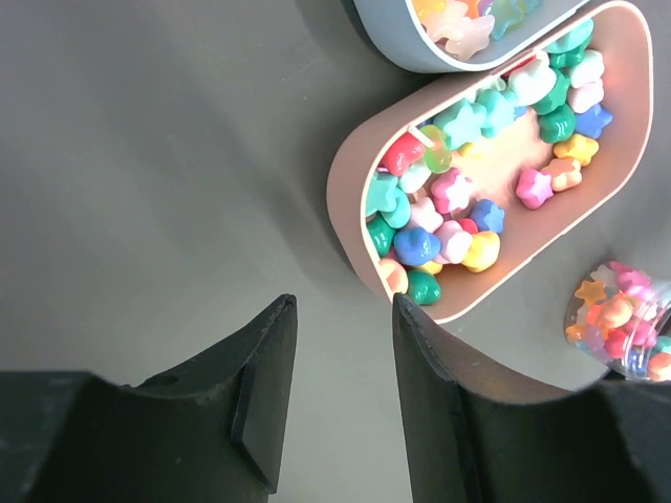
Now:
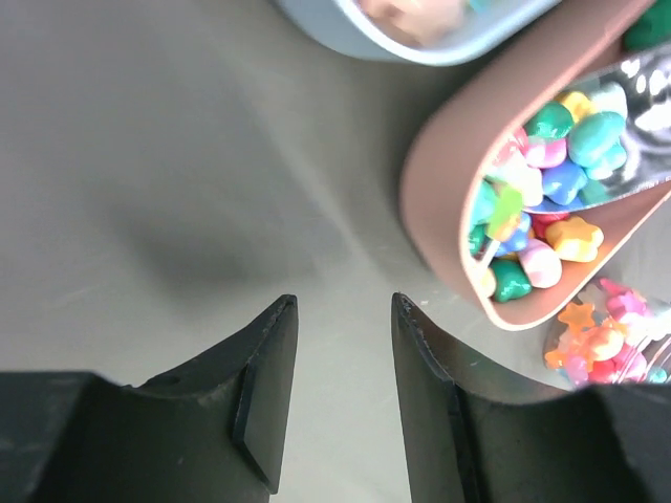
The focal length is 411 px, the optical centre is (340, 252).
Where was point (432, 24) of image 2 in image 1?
[466, 48]
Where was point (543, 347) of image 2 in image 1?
[563, 322]
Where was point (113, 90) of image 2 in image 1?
[261, 95]
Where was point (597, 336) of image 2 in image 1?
[610, 307]
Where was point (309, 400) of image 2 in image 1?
[373, 345]
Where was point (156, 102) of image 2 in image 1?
[285, 103]
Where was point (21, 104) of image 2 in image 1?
[210, 103]
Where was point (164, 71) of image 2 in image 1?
[291, 83]
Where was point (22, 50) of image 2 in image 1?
[216, 70]
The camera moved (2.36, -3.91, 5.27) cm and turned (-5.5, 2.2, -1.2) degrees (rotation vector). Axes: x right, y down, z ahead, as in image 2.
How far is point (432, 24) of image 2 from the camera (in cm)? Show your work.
In image 1: (466, 48)
Lens distortion: small
Corrected for the turn = (466, 48) rotated by (5.5, -2.2, 1.2) degrees = (460, 2)
Parallax in x = 460 - 432 = 28 px
Pixels from centre = 460 - 340 = 120 px
Depth = (focal length × move right - pixels from centre × move ahead) / parallax = (411 × 2.36 - 120 × 5.27) / 28 = (969.96 - 632.4) / 28 = 337.56 / 28 = 12.1 cm
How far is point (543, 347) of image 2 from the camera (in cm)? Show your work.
In image 1: (563, 322)
Lens distortion: small
Corrected for the turn = (563, 322) rotated by (5.5, -2.2, 1.2) degrees = (539, 285)
Parallax in y = 285 - 347 = -62 px
Pixels from centre = 285 - 252 = 33 px
Depth = (focal length × move down - pixels from centre × move ahead) / parallax = (411 × (-3.91) - 33 × 5.27) / (-62) = (-1607.01 - 173.91) / (-62) = -1780.92 / (-62) = 28.7 cm
